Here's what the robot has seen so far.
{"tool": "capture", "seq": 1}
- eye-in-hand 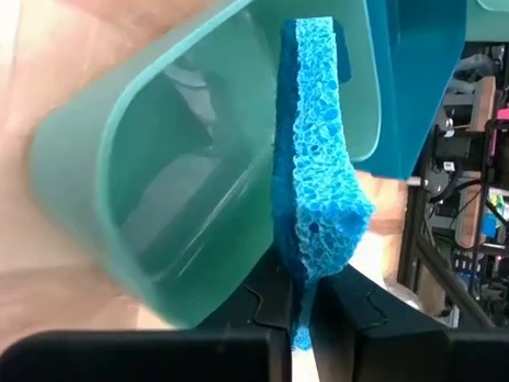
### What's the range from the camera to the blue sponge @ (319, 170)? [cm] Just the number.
9

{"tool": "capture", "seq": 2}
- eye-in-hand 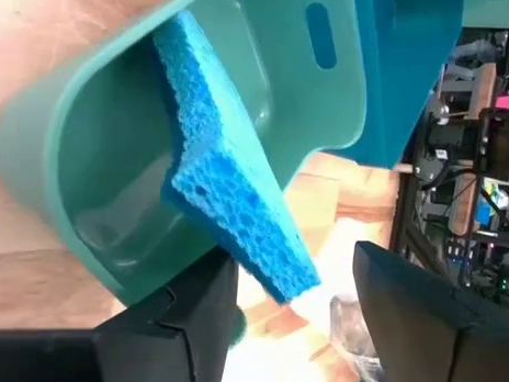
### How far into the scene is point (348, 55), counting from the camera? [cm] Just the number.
18

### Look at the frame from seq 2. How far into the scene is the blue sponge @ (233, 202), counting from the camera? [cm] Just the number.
8

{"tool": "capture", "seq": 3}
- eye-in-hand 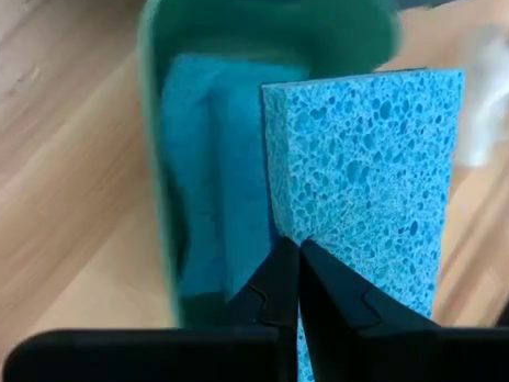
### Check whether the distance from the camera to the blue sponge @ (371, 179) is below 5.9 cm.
no

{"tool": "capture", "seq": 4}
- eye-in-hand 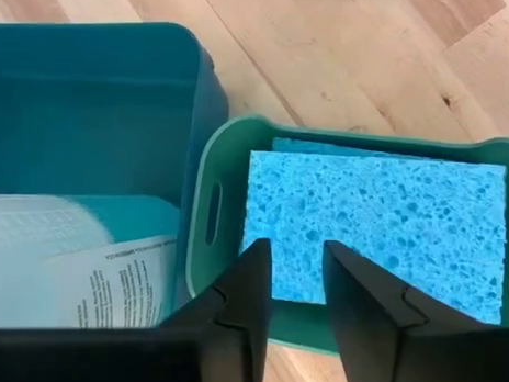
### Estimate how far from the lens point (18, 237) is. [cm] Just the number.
11

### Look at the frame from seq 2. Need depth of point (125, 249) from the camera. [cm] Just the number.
15

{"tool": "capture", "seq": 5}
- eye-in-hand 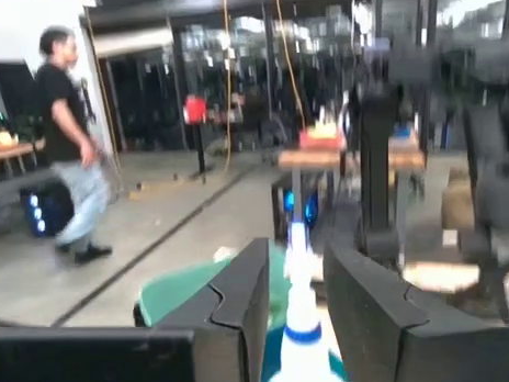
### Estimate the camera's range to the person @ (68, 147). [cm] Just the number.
235

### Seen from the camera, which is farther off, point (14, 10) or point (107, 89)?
point (107, 89)

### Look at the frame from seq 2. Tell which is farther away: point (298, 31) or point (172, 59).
point (298, 31)

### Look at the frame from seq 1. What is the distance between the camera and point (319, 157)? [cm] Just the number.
9

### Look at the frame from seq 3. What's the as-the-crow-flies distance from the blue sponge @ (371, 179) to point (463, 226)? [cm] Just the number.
21

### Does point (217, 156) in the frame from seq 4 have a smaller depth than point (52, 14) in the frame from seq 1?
no

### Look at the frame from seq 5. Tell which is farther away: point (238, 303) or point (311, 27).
point (311, 27)

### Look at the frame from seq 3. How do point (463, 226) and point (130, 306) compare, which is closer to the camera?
point (130, 306)

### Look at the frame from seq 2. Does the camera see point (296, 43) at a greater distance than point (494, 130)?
no

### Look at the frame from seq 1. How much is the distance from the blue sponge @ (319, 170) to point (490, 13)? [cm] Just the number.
39

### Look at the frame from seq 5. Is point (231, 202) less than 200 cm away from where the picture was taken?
no

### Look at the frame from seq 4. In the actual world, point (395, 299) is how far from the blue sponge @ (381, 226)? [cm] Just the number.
8

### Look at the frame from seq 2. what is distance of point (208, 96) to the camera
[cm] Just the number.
10

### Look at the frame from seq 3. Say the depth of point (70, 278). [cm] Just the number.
15

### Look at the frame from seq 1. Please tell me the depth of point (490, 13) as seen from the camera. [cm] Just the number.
35

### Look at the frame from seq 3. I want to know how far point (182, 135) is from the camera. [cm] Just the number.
15

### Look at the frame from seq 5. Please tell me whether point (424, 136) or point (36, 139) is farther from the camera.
point (36, 139)

